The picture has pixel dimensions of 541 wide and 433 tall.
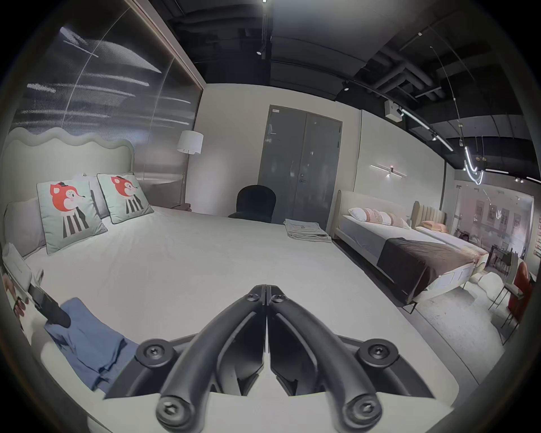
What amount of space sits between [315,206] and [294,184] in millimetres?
573

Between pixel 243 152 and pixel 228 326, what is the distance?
2.874m

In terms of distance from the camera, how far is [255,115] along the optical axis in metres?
2.509

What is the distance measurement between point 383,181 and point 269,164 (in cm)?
242.7

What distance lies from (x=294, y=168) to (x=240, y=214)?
1.480 m

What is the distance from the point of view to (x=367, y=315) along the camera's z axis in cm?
38.4

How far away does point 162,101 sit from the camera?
4.681ft

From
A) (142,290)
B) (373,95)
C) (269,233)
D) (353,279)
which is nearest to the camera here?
(142,290)

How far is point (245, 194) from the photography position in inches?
77.67

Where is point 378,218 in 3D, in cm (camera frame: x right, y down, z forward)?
(187.8, 2.5, 238.5)

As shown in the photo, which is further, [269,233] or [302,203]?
[302,203]

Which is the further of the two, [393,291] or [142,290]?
[393,291]

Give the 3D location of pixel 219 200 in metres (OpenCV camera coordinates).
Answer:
(-0.916, -0.312, 2.762)

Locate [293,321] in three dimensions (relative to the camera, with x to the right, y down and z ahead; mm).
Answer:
(12, 53, 70)

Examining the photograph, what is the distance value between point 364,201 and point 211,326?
322.4 centimetres

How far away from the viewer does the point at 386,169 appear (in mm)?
2773

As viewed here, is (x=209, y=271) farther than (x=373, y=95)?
No

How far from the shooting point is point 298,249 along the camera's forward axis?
2.861 ft

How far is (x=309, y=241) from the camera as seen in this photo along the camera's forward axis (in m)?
1.030

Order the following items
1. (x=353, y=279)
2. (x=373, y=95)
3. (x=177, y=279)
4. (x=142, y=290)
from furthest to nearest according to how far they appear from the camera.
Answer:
1. (x=373, y=95)
2. (x=353, y=279)
3. (x=177, y=279)
4. (x=142, y=290)

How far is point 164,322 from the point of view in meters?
0.269

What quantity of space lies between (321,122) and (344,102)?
0.775 meters

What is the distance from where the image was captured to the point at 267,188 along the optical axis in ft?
6.609
